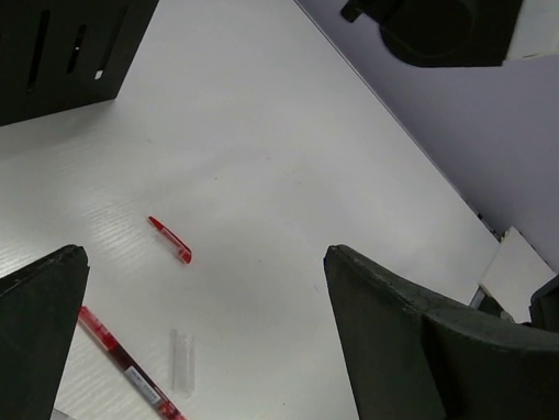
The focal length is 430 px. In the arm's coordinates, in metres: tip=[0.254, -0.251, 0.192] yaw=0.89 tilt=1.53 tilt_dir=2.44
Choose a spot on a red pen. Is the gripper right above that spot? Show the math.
Red pen: pixel (126, 364)
Where the gripper would land: (87, 379)
Offset right in the picture: about 0.025 m
Offset up in the picture: about 0.012 m
Picture right, in the arm's axes = (cos(yaw), sin(yaw)) = (cos(0.89), sin(0.89)) = (0.629, 0.777)
Picture up, in the arm's axes = (-sin(yaw), cos(yaw)) = (-0.777, 0.629)
Move = offset right * picture right + offset up * picture up = 0.025 * (0.629, 0.777) + 0.012 * (-0.777, 0.629) = (0.006, 0.027) m
Target = tip + move = (0.254, -0.251) + (0.006, 0.027) = (0.260, -0.224) m
Distance to move = sqrt(0.006^2 + 0.027^2) = 0.028 m
Lined up (within 0.02 m)? 0.028 >= 0.02, so no
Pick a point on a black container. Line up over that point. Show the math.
Black container: pixel (26, 32)
Where the gripper would land: (87, 379)
Offset right in the picture: about -0.096 m
Offset up in the picture: about 0.179 m
Picture right, in the arm's axes = (cos(yaw), sin(yaw)) = (cos(0.89), sin(0.89)) = (0.629, 0.777)
Picture up, in the arm's axes = (-sin(yaw), cos(yaw)) = (-0.777, 0.629)
Move = offset right * picture right + offset up * picture up = -0.096 * (0.629, 0.777) + 0.179 * (-0.777, 0.629) = (-0.199, 0.038) m
Target = tip + move = (0.254, -0.251) + (-0.199, 0.038) = (0.055, -0.213) m
Distance to move = sqrt((-0.199)^2 + 0.038^2) = 0.203 m
Lined up to begin with (within 0.02 m)? 0.203 >= 0.02, so no
